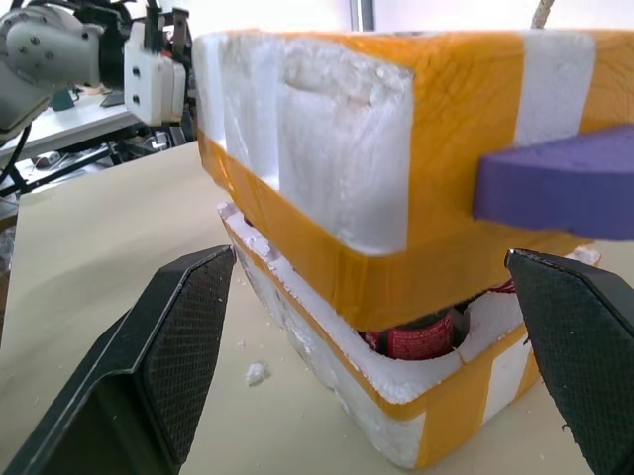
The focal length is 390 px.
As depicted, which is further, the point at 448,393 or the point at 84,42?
the point at 84,42

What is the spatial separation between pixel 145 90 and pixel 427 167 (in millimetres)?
257

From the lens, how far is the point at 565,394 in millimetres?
76

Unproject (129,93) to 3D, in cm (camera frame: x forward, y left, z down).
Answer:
(29.8, 14.1, -11.0)

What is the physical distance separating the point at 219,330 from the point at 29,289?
504 millimetres

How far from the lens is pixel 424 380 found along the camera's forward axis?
19.0 cm

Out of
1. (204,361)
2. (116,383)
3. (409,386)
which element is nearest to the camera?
(116,383)

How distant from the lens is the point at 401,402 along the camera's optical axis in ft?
0.595

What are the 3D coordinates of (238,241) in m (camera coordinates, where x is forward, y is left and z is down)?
(0.313, 0.060, 0.005)

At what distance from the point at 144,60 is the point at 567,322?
11.89 inches

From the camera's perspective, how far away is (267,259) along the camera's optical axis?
275mm

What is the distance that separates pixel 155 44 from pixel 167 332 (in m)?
0.279

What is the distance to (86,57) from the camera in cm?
31.6

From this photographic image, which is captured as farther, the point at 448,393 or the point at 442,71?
the point at 448,393

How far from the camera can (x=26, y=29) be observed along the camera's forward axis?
0.304 metres

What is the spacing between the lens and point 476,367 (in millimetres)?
198

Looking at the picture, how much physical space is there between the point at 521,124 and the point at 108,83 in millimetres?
332

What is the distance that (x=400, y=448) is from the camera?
213 millimetres

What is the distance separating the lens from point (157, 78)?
283 millimetres

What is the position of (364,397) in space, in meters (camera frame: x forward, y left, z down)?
(0.208, -0.027, 0.086)

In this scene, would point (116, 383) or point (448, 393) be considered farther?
point (448, 393)

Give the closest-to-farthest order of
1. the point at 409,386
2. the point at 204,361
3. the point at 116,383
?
the point at 116,383
the point at 204,361
the point at 409,386
